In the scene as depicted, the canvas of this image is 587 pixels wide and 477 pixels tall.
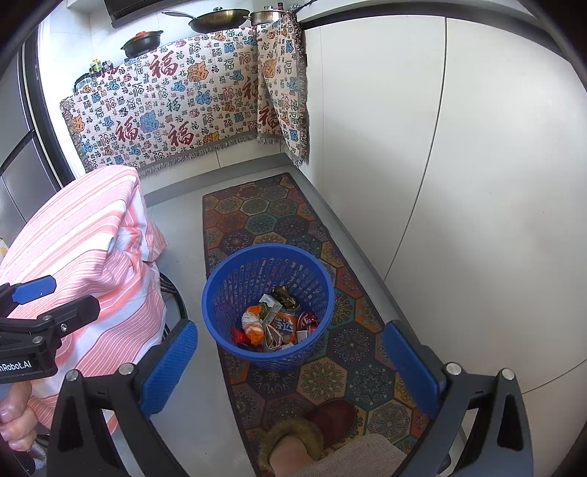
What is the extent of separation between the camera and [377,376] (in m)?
0.49

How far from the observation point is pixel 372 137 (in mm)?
440

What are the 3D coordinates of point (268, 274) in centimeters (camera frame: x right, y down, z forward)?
(-5.2, 5.2, 56.1)

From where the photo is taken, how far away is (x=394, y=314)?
0.61 metres

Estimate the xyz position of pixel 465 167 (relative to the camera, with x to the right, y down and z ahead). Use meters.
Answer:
(0.264, -0.130, 0.243)

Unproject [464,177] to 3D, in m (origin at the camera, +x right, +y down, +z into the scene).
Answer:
(0.266, -0.117, 0.251)

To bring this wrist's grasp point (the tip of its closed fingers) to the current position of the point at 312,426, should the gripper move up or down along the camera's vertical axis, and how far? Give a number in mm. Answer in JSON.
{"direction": "down", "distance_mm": 308}

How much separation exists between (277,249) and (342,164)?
0.33 m

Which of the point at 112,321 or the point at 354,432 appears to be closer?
the point at 112,321

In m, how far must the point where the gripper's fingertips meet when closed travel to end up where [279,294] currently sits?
0.47

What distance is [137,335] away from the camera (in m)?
0.35

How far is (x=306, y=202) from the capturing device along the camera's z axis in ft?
3.31

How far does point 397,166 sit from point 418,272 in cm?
22.7

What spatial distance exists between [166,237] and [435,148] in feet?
3.40

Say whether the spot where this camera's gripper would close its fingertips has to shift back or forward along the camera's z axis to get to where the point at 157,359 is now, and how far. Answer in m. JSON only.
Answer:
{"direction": "back", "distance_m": 0.061}

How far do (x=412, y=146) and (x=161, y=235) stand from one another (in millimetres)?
855

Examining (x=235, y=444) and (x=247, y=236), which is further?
(x=247, y=236)

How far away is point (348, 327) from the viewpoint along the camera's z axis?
0.60 meters

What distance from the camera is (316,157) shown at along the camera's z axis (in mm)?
776

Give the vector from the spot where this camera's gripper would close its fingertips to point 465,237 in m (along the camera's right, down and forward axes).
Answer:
(0.285, -0.062, 0.154)

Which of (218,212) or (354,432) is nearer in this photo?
(354,432)

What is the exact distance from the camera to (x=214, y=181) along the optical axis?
115.0 centimetres

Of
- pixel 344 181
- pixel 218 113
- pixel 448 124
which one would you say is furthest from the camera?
pixel 218 113

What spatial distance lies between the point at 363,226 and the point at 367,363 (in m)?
0.38

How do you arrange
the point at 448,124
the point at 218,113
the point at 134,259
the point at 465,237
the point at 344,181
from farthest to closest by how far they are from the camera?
the point at 218,113 > the point at 344,181 > the point at 134,259 > the point at 465,237 > the point at 448,124

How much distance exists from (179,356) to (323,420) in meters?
0.46

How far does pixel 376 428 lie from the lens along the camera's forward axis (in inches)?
15.69
